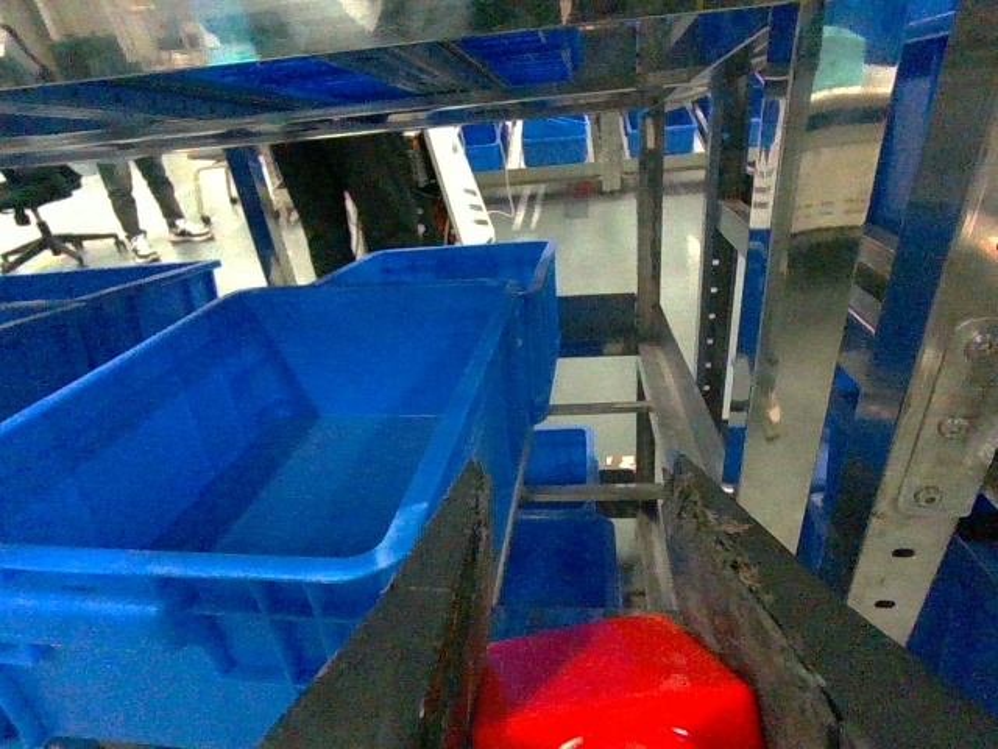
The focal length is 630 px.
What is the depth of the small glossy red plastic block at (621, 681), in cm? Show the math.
Actual span ≈ 3.2 cm
Edges: (484, 681), (743, 681)
Apparent span = 743 - 484 = 259 px
Distance = focal length · actual span / apparent span = 630 · 3.2 / 259 = 7.8 cm
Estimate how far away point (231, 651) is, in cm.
31.7
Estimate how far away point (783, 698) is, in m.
0.07
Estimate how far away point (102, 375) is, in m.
0.51
